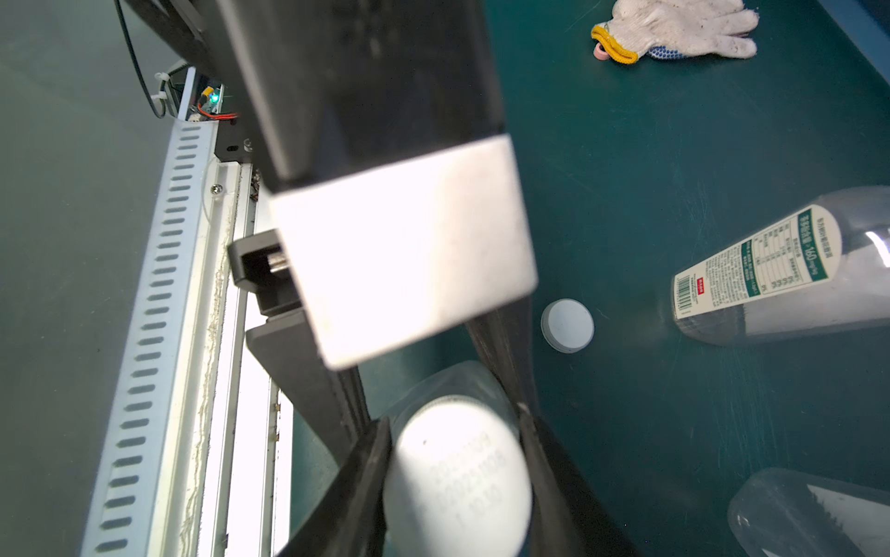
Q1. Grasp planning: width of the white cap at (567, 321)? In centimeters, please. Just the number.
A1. 4.3

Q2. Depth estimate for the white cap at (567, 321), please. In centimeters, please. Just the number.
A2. 25.8

